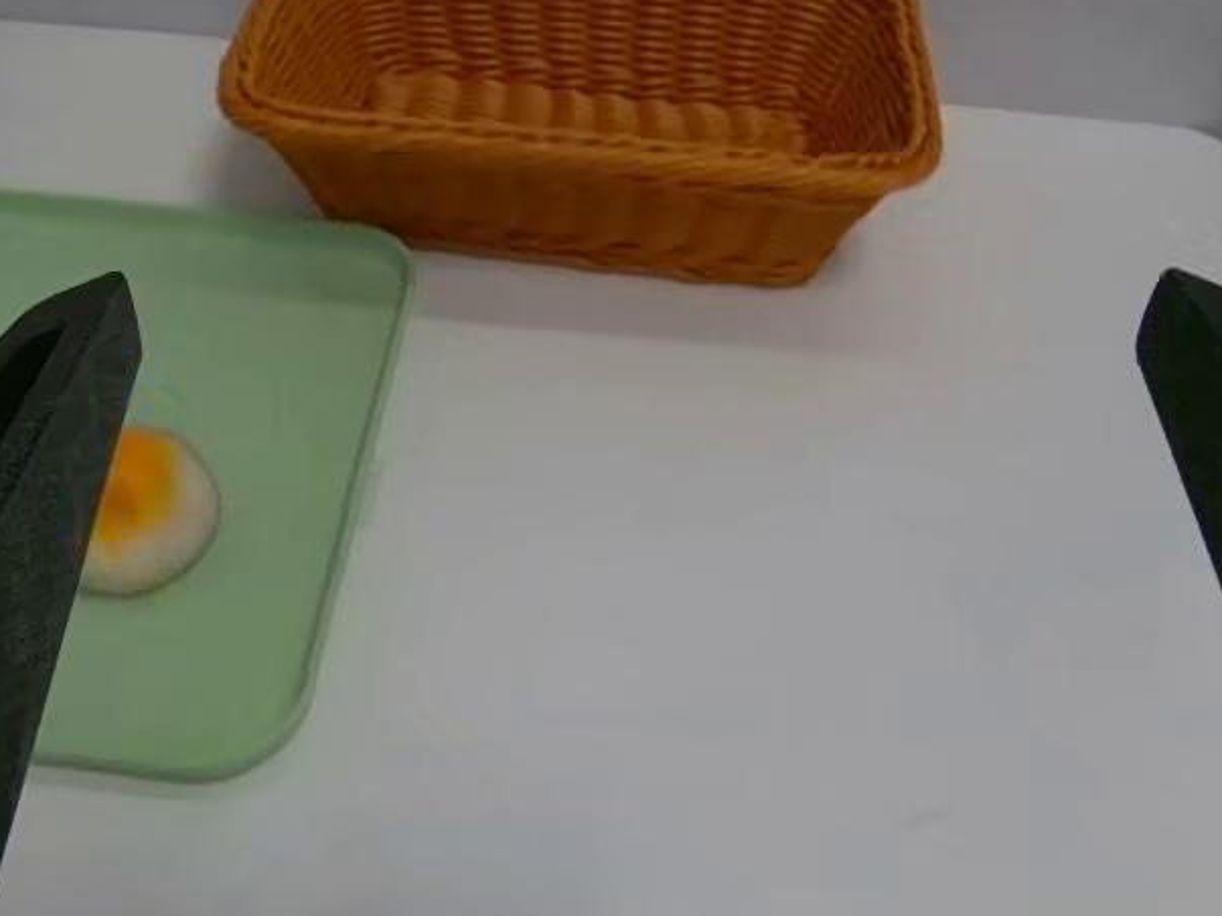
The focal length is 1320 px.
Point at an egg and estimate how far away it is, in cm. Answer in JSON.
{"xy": [155, 527], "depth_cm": 44.1}
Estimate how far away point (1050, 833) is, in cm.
40.1
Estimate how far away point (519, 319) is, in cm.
55.7
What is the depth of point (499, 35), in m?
0.660
